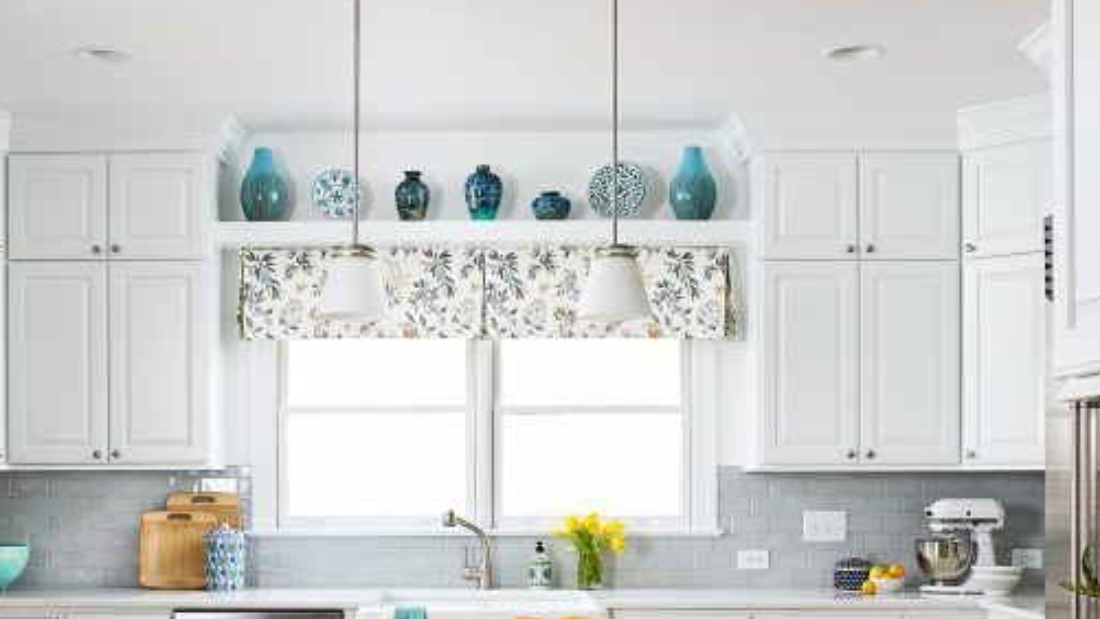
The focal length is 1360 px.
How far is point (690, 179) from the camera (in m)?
5.543
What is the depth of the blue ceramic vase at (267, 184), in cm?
553.5
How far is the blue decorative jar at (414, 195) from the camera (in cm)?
552.3
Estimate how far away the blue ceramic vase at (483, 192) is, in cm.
551.6
